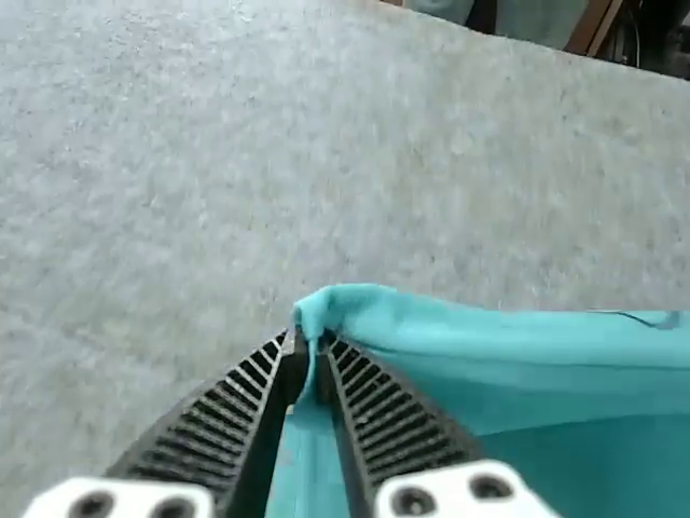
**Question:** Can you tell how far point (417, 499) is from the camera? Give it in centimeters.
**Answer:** The camera is 7.3 centimeters from point (417, 499).

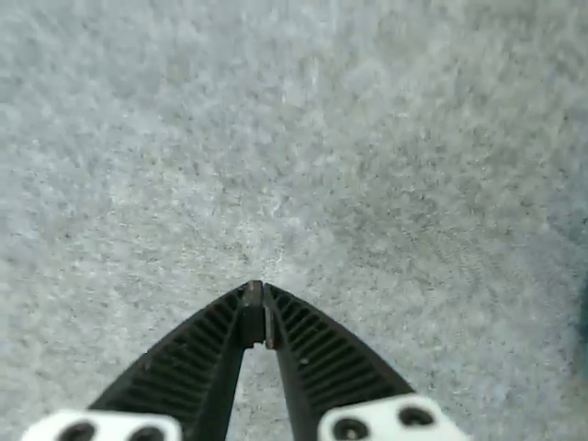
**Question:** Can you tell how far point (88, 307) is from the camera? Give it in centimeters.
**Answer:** The camera is 17.6 centimeters from point (88, 307).

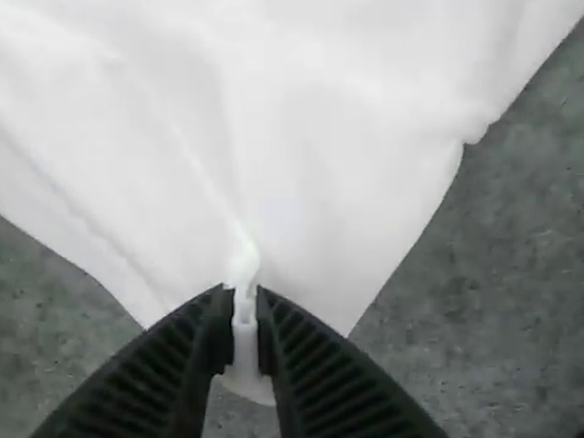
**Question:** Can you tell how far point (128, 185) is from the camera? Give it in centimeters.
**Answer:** The camera is 15.8 centimeters from point (128, 185).

